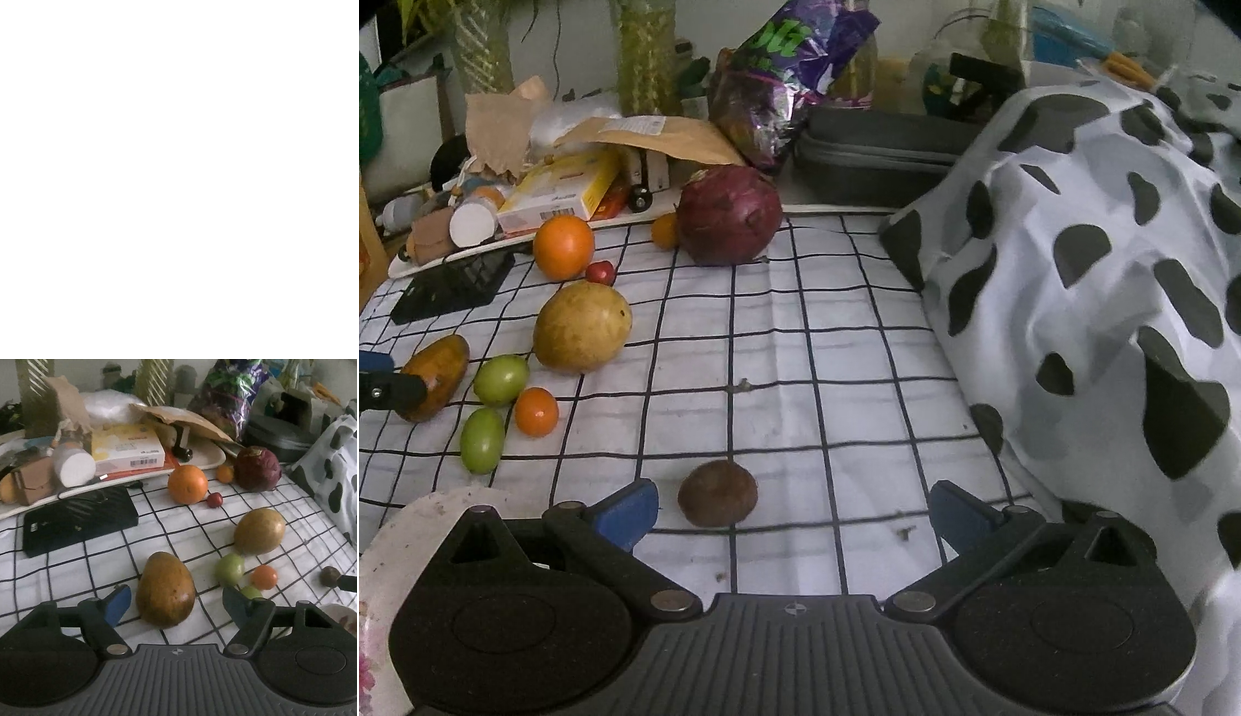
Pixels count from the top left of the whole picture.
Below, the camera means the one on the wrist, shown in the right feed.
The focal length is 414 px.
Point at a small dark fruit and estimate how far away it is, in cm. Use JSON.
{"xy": [718, 500], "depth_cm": 16.8}
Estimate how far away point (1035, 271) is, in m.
0.208
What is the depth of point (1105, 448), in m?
0.158
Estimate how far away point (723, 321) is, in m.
0.258
